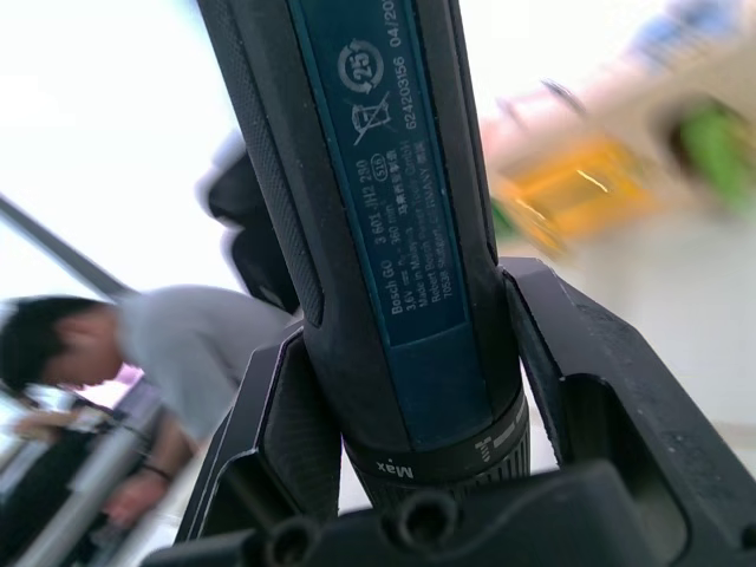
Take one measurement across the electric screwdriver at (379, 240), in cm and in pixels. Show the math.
Physical size ≈ 3.1 cm
Opposite edges: (285, 257), (491, 222)
Size in the image = √((491 - 285)² + (257 - 222)²) = 209 px
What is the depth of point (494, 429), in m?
0.08
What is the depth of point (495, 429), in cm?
7.9
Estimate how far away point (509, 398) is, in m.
0.08
